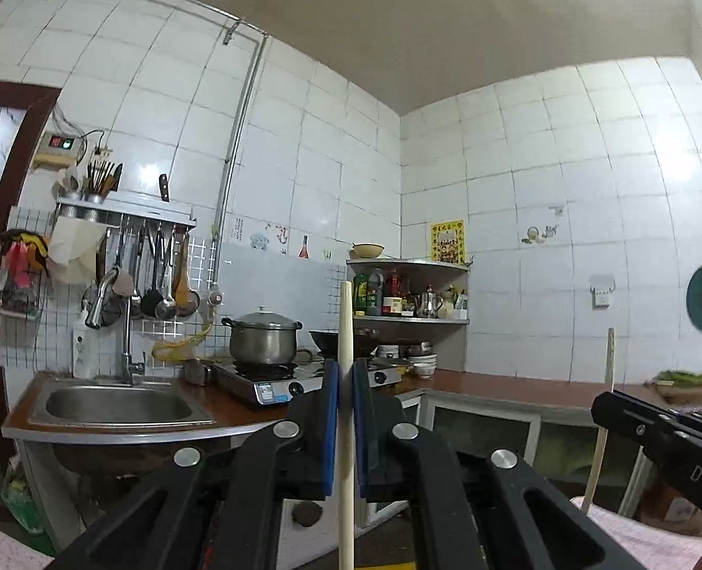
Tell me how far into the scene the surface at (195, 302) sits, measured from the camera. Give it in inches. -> roughly 46.7 in
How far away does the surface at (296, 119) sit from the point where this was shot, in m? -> roughly 1.657 m
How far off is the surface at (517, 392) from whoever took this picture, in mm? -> roughly 1254 mm
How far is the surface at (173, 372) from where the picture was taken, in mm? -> roughly 1116 mm
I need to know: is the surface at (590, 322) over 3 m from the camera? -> no
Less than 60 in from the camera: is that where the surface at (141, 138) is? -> yes
